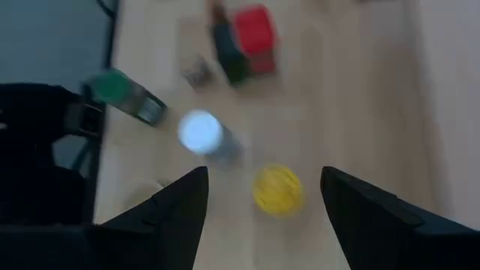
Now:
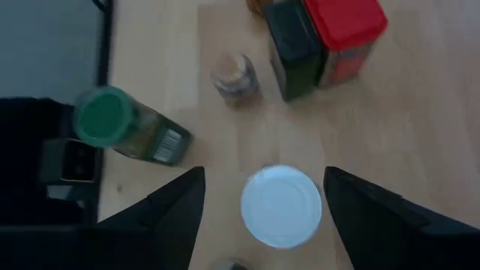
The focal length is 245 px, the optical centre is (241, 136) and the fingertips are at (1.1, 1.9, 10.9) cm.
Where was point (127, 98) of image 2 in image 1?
[125, 76]
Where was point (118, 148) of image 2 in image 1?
[118, 105]
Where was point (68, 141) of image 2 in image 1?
[85, 106]
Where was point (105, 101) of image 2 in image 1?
[111, 77]
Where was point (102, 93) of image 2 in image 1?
[109, 72]
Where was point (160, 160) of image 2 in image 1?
[144, 118]
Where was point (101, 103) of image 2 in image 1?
[110, 78]
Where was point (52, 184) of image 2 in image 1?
[70, 133]
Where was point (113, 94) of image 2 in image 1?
[117, 73]
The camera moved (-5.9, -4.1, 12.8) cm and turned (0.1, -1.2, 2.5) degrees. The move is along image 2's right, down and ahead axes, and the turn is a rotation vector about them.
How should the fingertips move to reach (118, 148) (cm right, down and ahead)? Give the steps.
In image 1: (118, 105)
Lens distortion: small
With the camera's turn undone = (118, 105) rotated by (-0.1, 1.2, -2.5) degrees = (123, 111)
Shift in y = 111 − 148 = -37 px
Pixels from centre = 111 − 136 = -25 px
Depth = (focal length × move down − pixels from centre × move ahead) ÷ shift = (245 × (-4.1) − (-25) × 12.8) ÷ (-37) = (-1004.5 − (-320)) ÷ (-37) = -684.5 ÷ (-37) = 18.5 cm
Right of the camera = (x − centre x) × depth ÷ focal length = (118 − 241) × 18.5 ÷ 245 = -9.3 cm
Down from the camera = (y − centre y) × depth ÷ focal length = (148 − 136) × 18.5 ÷ 245 = 0.9 cm
Offset = (right, down, depth) − fingertips = (-9.3, 0.9, 18.5) − (1.1, 1.9, 10.9) = (-10.4, -1.0, 7.6) cm
Between the fingers? no
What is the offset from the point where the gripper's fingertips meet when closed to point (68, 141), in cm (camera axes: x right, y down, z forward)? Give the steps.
In image 1: (85, 106)
Lens distortion: small
With the camera's turn undone = (85, 106) rotated by (-0.1, 1.2, -2.5) degrees = (91, 113)
Shift in y = 113 − 141 = -28 px
Pixels from centre = 113 − 136 = -23 px
Depth = (focal length × move down − pixels from centre × move ahead) ÷ shift = (245 × (-4.1) − (-23) × 12.8) ÷ (-28) = (-1004.5 − (-294.4)) ÷ (-28) = -710.1 ÷ (-28) = 25.4 cm
Right of the camera ≈ -18.2 cm
Down from the camera ≈ 0.5 cm
Offset = (right, down, depth) − fingertips = (-18.2, 0.5, 25.4) − (1.1, 1.9, 10.9) = (-19.3, -1.4, 14.5) cm
Between the fingers? no
